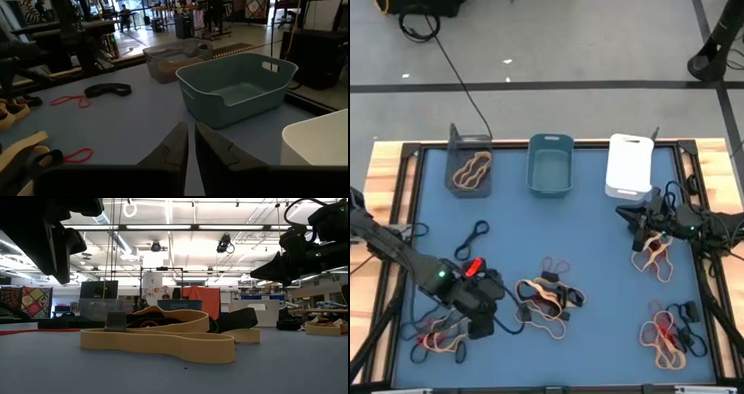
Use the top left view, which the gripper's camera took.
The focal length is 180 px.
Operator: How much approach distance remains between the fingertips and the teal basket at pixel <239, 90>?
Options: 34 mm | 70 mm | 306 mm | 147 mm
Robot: 306 mm
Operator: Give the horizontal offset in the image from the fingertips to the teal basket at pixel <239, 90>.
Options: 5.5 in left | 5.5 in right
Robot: 5.5 in right
